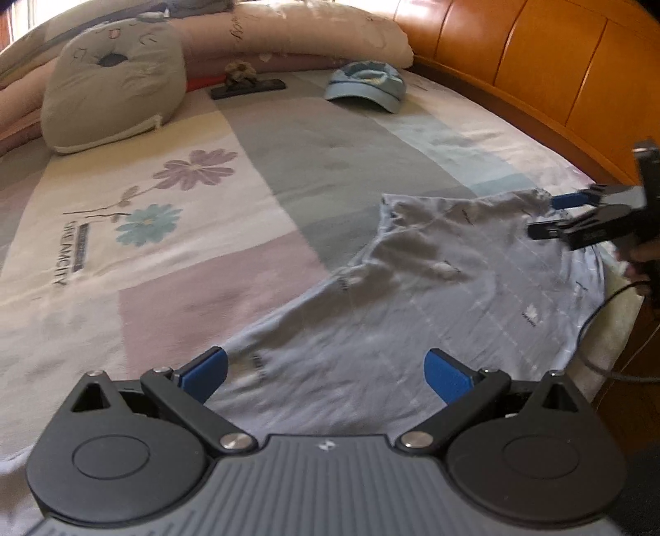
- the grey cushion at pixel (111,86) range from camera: 360mm
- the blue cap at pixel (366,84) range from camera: 529mm
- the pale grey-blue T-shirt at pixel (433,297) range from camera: 237mm
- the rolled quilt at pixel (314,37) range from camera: 630mm
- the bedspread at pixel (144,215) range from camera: 280mm
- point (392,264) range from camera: 249mm
